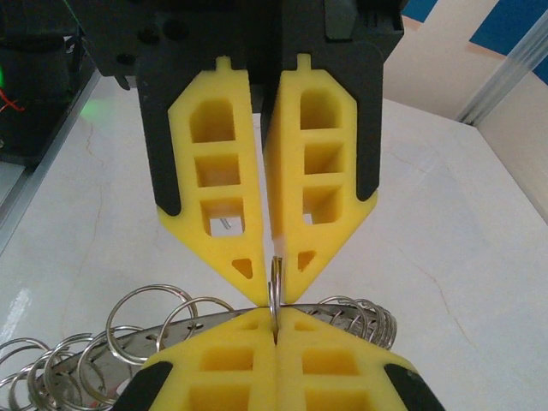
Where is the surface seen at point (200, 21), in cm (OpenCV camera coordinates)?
(-1.8, -4.5, 8.2)

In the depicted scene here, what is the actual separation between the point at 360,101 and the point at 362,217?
0.102 ft

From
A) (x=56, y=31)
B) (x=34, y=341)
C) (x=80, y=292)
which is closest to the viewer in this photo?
(x=34, y=341)

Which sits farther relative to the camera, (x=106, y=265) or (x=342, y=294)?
(x=342, y=294)

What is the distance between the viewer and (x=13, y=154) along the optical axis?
297 millimetres

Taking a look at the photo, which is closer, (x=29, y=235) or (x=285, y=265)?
(x=285, y=265)

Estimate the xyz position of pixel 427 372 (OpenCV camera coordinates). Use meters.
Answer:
(0.139, 0.149, 0.299)

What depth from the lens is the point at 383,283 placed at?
0.35m

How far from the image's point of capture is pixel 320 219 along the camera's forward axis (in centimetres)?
10.0

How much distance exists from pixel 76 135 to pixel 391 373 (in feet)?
1.23

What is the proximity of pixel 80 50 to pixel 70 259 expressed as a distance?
0.25 meters

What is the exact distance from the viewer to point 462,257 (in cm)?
42.0

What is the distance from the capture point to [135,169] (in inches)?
13.34

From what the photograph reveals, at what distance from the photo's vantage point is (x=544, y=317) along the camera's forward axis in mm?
398

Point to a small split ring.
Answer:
[274,301]

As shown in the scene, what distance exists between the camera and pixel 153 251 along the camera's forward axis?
0.29 m

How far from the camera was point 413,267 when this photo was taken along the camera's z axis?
0.38 meters

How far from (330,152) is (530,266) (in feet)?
1.65
